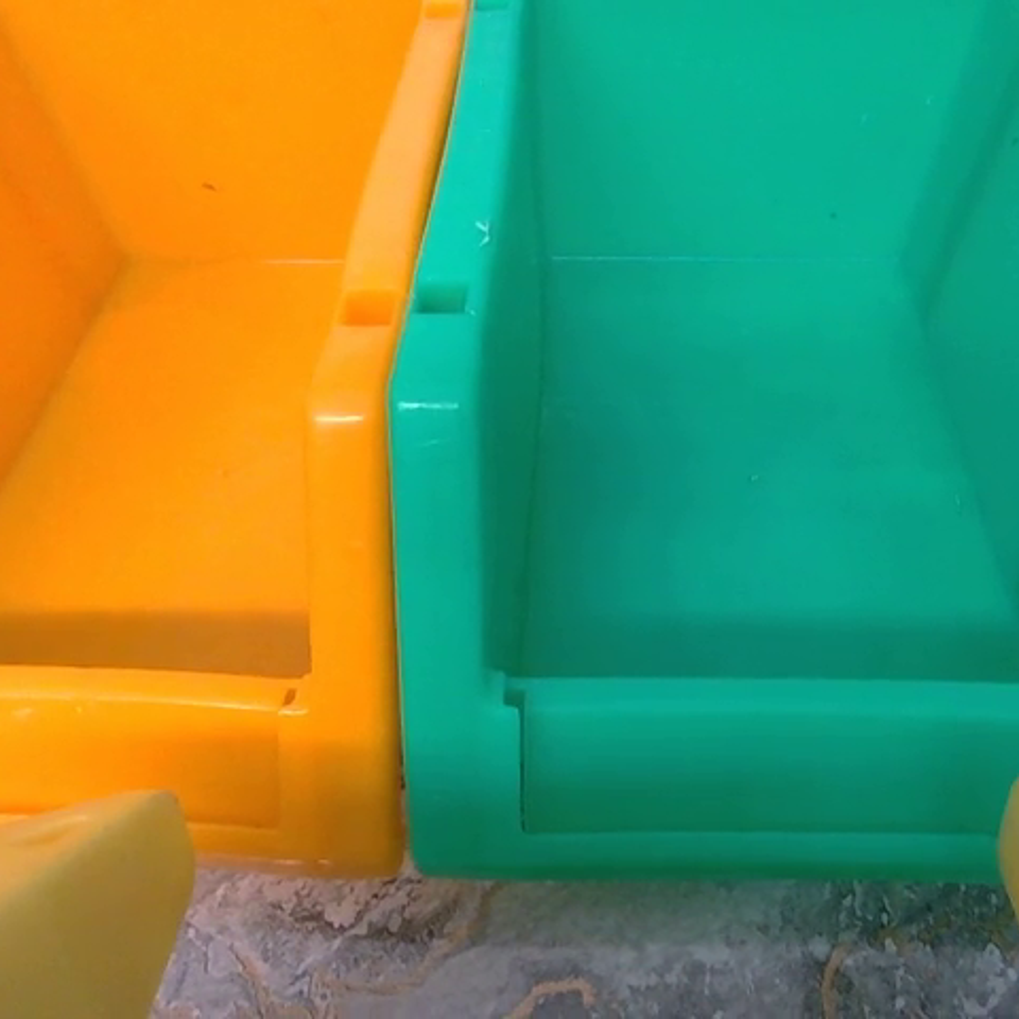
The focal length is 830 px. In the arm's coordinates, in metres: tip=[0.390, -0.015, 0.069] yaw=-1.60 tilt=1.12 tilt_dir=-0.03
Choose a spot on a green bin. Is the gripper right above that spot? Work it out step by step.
Green bin: pixel (754, 425)
Spot straight below the gripper: (597, 883)
Error right in the image: about 0.039 m
Error up in the image: about 0.107 m
Image right, in the arm's axes = (cos(yaw), sin(yaw)) = (cos(-1.60), sin(-1.60)) = (-0.029, -1.000)
Image up, in the arm's axes = (-sin(yaw), cos(yaw)) = (1.000, -0.029)
Move = error right * image right + error up * image up = 0.039 * (-0.029, -1.000) + 0.107 * (1.000, -0.029) = (0.106, -0.042) m
New position = tip + move = (0.390, -0.015) + (0.106, -0.042) = (0.496, -0.057) m
Distance to move = sqrt(0.106^2 + (-0.042)^2) = 0.114 m
Lined up (within 0.02 m)? 0.114 >= 0.02, so no
